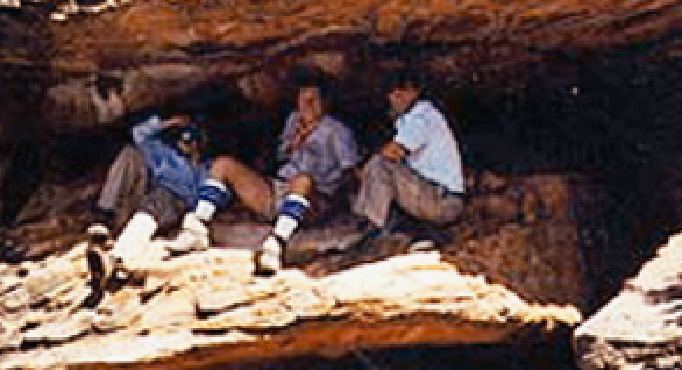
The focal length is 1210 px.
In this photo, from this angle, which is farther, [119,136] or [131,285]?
[119,136]

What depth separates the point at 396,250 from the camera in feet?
36.9

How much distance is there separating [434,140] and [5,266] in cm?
438

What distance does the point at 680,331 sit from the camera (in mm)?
9845

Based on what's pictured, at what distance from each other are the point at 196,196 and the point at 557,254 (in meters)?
3.49

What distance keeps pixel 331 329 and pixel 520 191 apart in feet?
8.42

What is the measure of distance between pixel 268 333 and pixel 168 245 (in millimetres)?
1420

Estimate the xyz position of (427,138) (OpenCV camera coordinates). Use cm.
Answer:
(77, -43, 1117)

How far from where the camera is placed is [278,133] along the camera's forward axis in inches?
508

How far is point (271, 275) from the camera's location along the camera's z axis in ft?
35.1

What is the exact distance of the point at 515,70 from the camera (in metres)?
12.4

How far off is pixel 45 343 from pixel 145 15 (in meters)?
3.24

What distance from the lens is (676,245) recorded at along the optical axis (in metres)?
11.3

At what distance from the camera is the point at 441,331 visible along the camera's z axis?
10967 millimetres

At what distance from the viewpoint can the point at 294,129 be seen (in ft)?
39.0

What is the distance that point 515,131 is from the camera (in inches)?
508

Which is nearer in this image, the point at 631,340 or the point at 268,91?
the point at 631,340

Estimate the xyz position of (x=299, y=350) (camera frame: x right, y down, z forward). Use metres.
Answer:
(-0.38, 1.46, 10.74)

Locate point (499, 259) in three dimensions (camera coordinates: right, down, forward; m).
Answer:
(1.45, 0.69, 11.47)

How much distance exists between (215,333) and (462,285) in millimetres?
2264

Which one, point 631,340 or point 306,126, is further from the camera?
point 306,126
